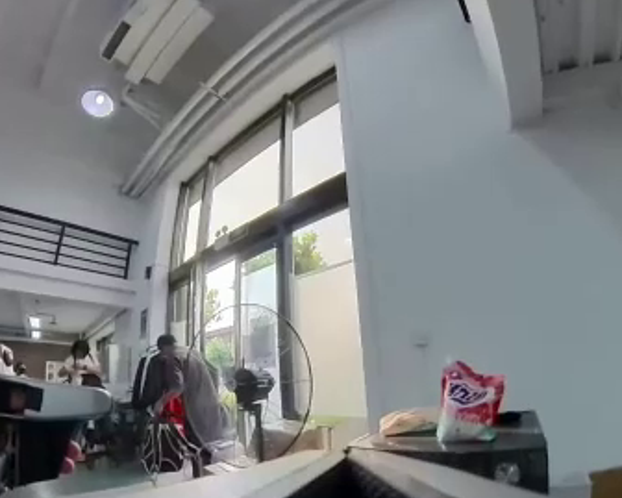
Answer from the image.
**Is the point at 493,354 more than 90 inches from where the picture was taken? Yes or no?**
no

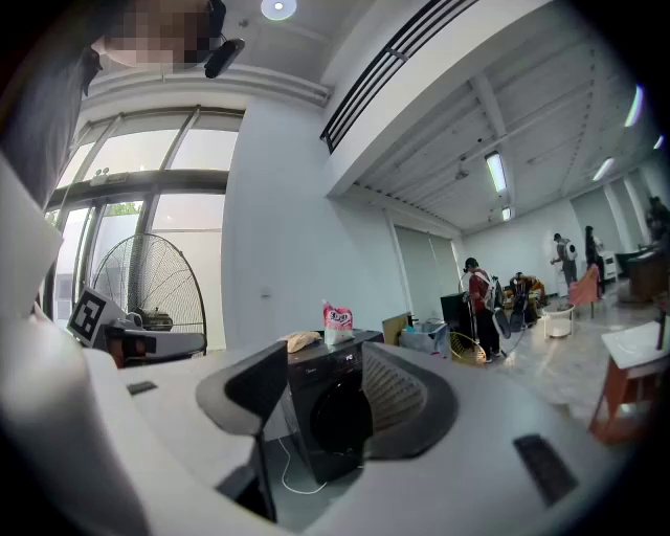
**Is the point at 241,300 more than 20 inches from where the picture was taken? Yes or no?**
yes

